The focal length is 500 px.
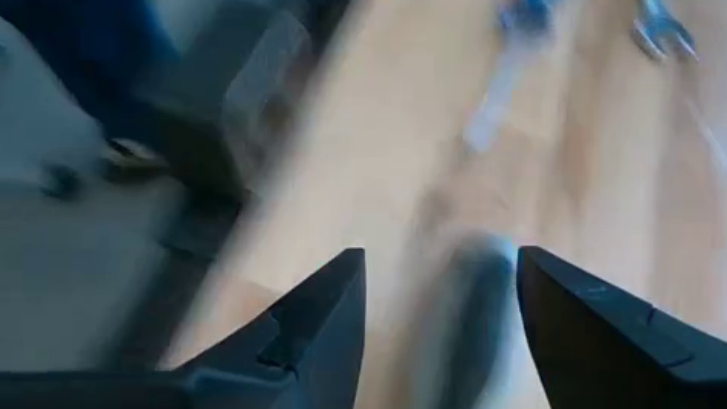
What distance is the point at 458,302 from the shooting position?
16.3cm

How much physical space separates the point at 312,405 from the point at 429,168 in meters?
0.13

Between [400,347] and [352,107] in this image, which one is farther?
[352,107]

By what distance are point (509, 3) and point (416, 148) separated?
10.0 centimetres

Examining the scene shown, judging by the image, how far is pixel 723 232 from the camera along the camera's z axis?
0.614 ft

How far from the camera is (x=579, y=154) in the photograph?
0.20 m

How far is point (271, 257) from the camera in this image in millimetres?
164

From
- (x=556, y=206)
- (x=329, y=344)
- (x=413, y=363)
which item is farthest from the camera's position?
(x=556, y=206)

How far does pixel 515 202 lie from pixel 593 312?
0.12 meters

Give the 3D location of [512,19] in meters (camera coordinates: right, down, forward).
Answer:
(0.070, -0.087, 0.224)

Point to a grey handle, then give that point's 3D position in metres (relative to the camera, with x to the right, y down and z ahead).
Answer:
(458,319), at (0.031, 0.037, 0.161)

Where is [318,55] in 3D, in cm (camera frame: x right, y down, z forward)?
(-1.8, -6.1, 20.2)

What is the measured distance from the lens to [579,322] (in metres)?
0.07

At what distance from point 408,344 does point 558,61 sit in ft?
0.48

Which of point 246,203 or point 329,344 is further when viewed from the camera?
point 246,203

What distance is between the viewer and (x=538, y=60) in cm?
21.6

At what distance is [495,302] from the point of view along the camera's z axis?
0.537 ft

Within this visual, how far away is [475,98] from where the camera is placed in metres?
0.20
